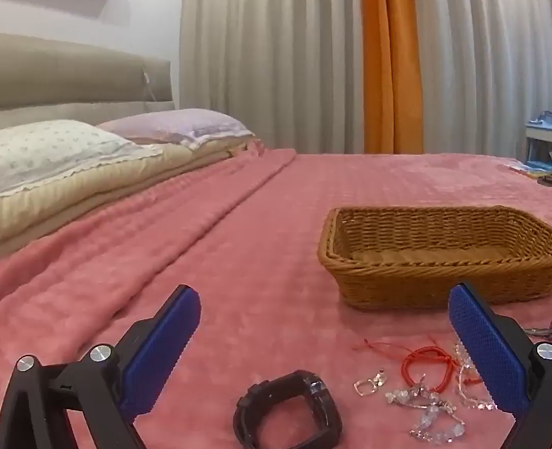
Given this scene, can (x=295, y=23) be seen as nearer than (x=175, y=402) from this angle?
No

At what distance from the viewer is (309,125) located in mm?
2036

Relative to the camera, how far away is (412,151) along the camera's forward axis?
77.16 inches

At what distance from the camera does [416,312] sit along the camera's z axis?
0.274m

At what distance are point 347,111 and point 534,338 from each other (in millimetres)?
1982

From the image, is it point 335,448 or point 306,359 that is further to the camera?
point 306,359

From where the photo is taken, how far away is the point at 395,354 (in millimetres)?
226

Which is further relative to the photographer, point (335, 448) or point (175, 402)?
point (175, 402)

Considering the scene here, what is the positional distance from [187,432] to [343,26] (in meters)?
2.211

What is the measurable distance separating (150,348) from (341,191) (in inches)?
28.23

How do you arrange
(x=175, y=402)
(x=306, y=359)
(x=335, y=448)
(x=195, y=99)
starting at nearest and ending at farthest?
(x=335, y=448), (x=175, y=402), (x=306, y=359), (x=195, y=99)

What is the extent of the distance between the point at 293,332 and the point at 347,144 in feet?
6.322

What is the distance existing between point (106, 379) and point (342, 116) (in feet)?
6.877

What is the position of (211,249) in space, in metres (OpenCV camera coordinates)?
(-0.098, 0.038, 0.461)

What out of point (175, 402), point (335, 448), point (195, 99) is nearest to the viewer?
point (335, 448)

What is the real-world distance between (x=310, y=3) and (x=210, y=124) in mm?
1361

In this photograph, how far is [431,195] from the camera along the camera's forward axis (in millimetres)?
664

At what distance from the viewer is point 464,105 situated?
177.1 centimetres

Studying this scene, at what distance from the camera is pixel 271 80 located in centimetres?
200.4

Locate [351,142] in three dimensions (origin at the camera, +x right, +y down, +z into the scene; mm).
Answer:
(507, -554, 2020)

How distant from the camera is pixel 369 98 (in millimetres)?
1895

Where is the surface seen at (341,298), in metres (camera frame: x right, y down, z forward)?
(0.067, 0.079, 0.316)

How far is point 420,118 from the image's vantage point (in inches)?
73.92
